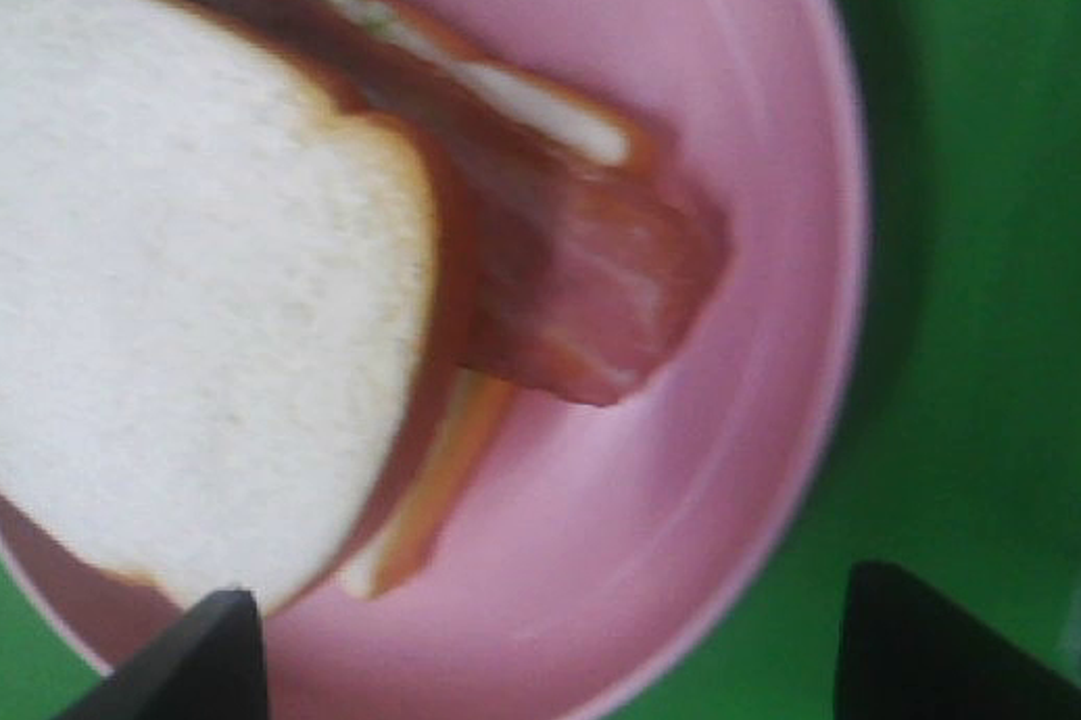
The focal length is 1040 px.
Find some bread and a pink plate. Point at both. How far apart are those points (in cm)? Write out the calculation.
Bread: pixel (170, 282), depth ≈ 18.4 cm
Pink plate: pixel (610, 529), depth ≈ 21.1 cm
Difference in the image plane ≈ 9.2 cm
Depth difference = 21.1 − 18.4 = 2.7 cm
Straight-line distance = √(difference in the image plane² + depth difference²) = √(9.2² + 2.7²) = 9.6 cm
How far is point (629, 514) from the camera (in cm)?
20.8
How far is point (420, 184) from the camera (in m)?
0.166
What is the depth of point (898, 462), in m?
0.194
